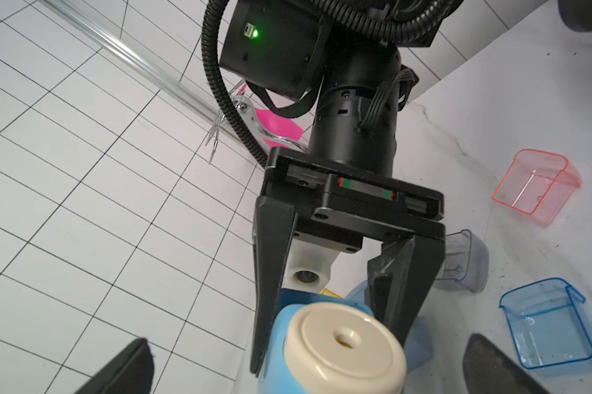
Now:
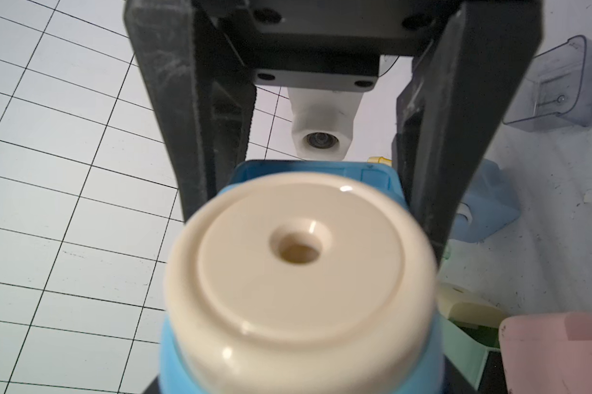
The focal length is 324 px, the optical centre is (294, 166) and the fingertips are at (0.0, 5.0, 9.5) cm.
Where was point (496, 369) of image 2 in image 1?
out of view
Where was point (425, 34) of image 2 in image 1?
[393, 238]
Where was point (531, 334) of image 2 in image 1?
out of view
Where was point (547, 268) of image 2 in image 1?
out of view
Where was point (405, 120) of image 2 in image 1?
[375, 277]
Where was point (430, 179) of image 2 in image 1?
[395, 317]
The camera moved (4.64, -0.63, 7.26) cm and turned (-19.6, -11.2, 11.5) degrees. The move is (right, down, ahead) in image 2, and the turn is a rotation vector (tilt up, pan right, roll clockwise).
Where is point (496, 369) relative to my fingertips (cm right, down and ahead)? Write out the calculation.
Same point in image 1: out of view, so can't triangulate
Depth ≈ 20.3 cm
Right of the camera ≈ 12.6 cm
Down from the camera ≈ 12.0 cm
From the fingertips = (right, down, depth) - fingertips = (12.6, 12.0, 20.3) - (0.0, 5.0, 9.5) = (12.6, 7.0, 10.8) cm
Between the fingers? no
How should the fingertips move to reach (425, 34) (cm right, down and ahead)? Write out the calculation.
Same point in image 1: (393, 238)
Lens distortion: small, but non-square pixels can throw off triangulation
Depth ≈ 7.9 cm
Right of the camera ≈ 3.2 cm
Down from the camera ≈ -3.0 cm
From the fingertips = (right, down, depth) - fingertips = (3.2, -3.0, 7.9) - (0.0, 5.0, 9.5) = (3.2, -8.0, -1.6) cm
Between the fingers? no
